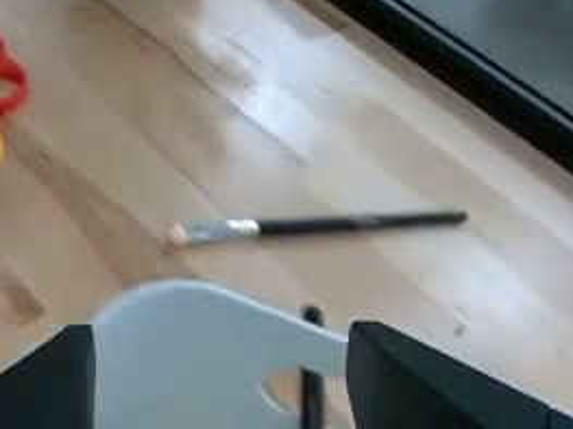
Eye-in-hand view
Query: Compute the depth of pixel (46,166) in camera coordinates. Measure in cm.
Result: 27.8 cm
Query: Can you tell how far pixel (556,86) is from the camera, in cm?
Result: 239.4 cm
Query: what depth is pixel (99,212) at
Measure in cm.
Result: 27.1 cm
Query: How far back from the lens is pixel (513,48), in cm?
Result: 247.9 cm
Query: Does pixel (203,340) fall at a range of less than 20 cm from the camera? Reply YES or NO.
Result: YES
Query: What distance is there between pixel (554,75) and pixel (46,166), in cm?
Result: 238.3 cm
